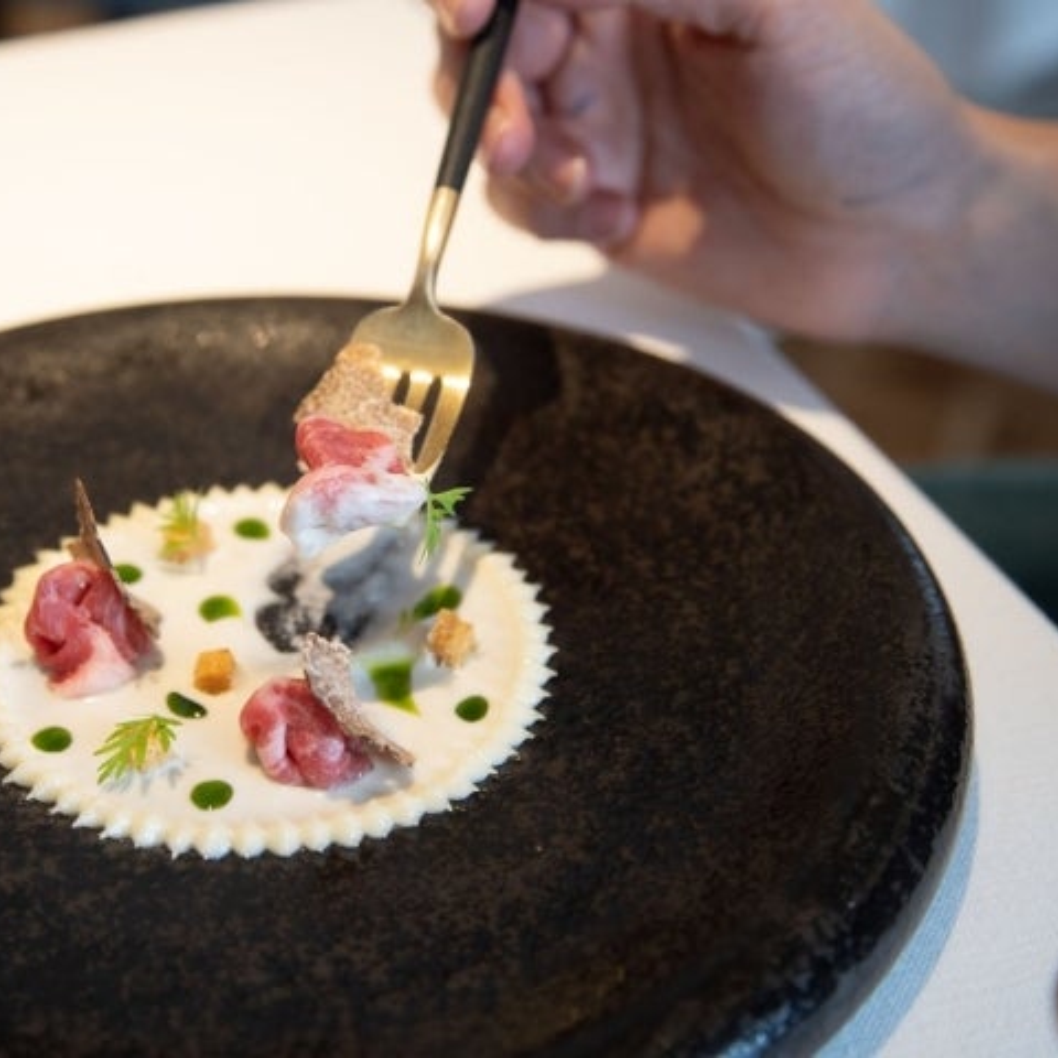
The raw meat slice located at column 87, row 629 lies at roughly 0.515m from the camera.
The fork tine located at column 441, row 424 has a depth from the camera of 0.558m.
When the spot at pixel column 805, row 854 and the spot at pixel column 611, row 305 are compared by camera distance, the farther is the spot at pixel column 611, row 305.
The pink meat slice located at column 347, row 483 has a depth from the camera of 0.507m.
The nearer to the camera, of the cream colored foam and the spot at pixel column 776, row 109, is the cream colored foam.
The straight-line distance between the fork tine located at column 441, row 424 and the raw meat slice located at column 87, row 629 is 0.095m.
